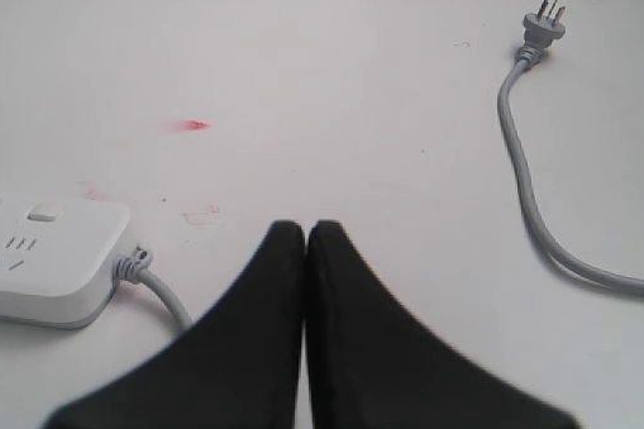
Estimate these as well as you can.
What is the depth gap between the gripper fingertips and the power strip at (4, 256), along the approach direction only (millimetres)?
181 millimetres.
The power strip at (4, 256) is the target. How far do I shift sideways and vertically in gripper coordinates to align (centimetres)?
15 centimetres to the left; 10 centimetres down.
